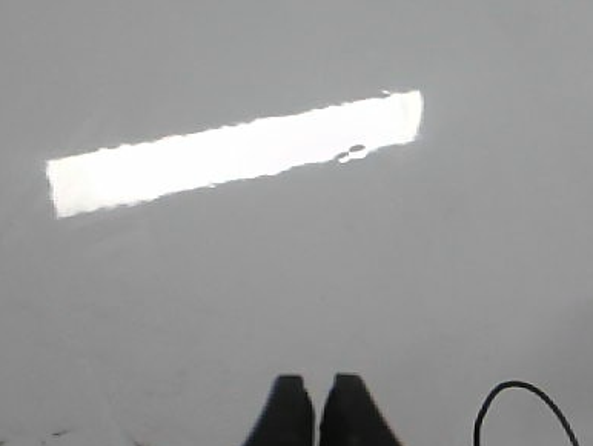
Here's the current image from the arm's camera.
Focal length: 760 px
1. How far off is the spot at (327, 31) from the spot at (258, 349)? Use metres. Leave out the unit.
0.169
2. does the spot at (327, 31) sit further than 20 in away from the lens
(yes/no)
no
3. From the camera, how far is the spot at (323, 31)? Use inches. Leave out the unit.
15.1
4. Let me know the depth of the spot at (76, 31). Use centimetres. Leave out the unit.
34.9
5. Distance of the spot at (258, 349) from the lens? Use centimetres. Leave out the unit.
31.5
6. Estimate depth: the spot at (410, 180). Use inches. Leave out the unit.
14.3
